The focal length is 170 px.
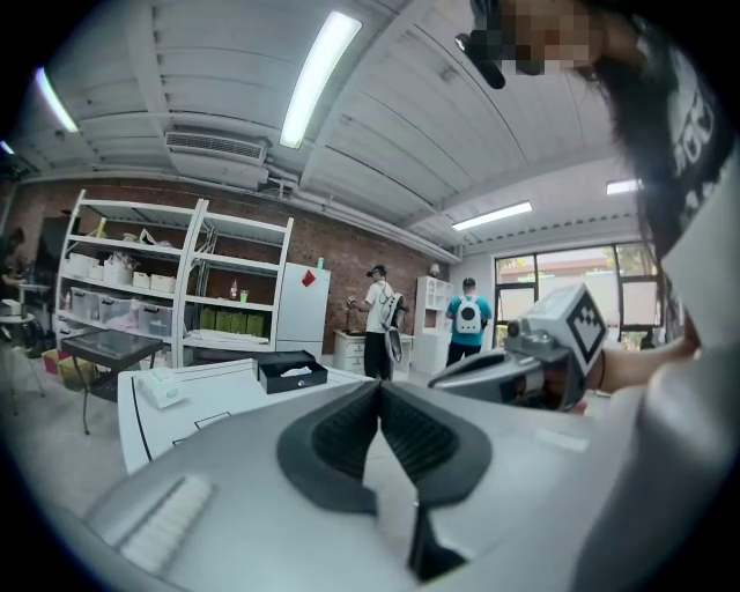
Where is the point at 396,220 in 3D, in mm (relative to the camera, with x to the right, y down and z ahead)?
(464, -1509, 3322)

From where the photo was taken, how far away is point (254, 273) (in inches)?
81.22

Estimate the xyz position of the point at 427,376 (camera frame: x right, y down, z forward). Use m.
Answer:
(0.966, 1.447, 2.863)

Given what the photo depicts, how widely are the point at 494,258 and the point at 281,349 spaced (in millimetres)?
4548

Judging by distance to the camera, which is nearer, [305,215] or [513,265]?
[305,215]

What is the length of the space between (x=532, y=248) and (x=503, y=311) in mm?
1550

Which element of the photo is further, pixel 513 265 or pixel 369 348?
pixel 513 265

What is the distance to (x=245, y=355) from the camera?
1.89m

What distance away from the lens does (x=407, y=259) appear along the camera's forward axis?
11.771 ft

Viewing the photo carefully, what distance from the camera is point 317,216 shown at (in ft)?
8.46

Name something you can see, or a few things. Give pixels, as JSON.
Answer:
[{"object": "box", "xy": [291, 374]}]

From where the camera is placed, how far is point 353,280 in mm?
2886

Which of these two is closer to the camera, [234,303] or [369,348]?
[234,303]

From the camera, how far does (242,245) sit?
1.98m

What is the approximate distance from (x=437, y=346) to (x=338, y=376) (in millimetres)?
2671

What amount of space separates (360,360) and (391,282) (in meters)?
1.63

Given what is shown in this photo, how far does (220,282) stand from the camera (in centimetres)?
182.7

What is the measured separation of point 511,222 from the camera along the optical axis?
262.8 cm
